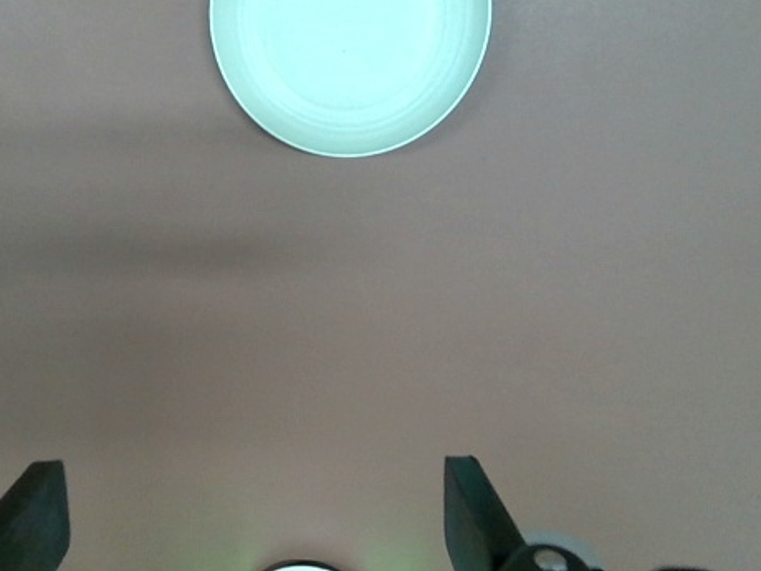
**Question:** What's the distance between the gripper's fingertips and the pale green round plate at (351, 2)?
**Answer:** 44.3 centimetres.

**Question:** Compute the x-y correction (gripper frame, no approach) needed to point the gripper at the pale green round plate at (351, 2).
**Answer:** 5.8 centimetres right, 20.8 centimetres up.

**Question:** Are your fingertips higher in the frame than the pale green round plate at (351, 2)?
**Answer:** No.

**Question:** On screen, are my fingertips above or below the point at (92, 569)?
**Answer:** Above.

